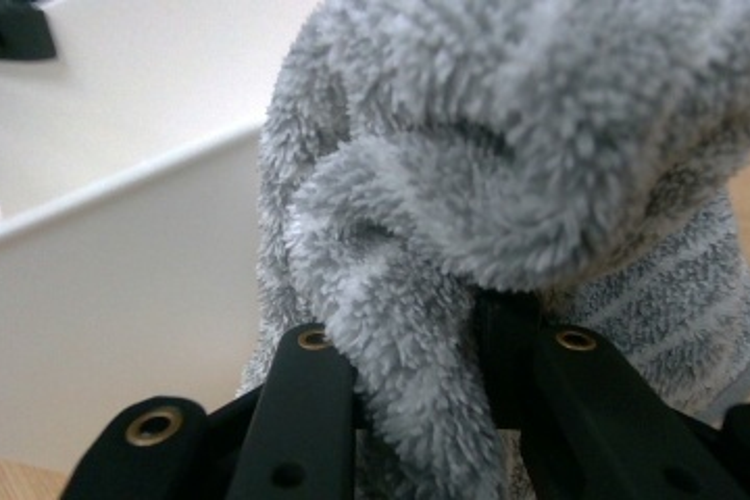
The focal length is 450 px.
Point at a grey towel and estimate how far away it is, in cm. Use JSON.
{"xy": [517, 157], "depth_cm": 6.7}
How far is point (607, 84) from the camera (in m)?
0.060
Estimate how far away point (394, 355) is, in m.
0.071
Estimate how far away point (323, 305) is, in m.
0.080
